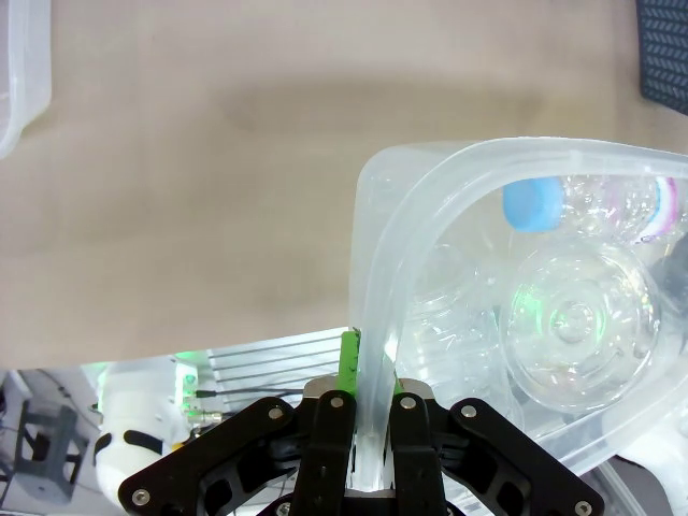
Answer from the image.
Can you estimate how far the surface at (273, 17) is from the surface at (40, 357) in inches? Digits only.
18.7
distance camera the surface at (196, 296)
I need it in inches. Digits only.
15.7
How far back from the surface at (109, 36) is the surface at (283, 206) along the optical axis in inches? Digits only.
4.9
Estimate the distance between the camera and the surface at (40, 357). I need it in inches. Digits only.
15.0
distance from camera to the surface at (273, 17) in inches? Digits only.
11.1
